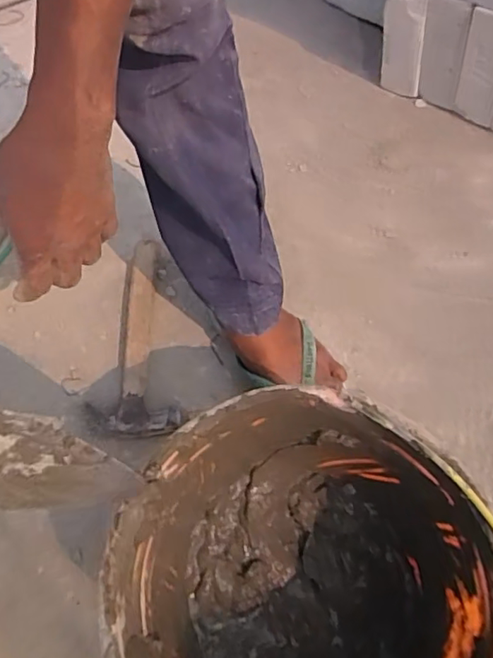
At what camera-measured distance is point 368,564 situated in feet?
1.920

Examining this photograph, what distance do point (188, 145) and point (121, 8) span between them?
16.0cm

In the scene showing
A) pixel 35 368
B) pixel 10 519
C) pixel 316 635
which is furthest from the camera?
pixel 35 368

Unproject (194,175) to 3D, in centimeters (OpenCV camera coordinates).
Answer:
(-4.8, -14.9, 51.4)

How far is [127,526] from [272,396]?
155 mm

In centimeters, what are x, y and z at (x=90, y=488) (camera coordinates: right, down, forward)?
(-11.6, 11.5, 44.6)

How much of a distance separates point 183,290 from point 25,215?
0.428m

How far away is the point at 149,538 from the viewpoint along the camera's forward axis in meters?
0.500

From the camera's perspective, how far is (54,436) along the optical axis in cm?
41.6

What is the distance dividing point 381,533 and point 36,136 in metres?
0.492

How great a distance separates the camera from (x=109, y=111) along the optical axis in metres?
0.374

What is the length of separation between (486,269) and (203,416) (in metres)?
0.488

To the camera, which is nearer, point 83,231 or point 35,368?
point 83,231

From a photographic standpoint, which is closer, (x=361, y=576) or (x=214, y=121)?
(x=214, y=121)

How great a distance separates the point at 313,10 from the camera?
1112 mm

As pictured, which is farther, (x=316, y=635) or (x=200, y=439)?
(x=316, y=635)

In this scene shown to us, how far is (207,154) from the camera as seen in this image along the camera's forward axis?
1.657 feet

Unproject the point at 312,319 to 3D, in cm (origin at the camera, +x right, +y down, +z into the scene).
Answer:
(9.3, -1.9, 76.8)

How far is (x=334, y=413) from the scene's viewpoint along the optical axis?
498 mm

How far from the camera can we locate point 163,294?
0.815 meters

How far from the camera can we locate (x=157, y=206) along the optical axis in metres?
0.610

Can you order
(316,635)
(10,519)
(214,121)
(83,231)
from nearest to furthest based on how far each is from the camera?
(83,231) → (214,121) → (316,635) → (10,519)

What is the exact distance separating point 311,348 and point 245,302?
115mm
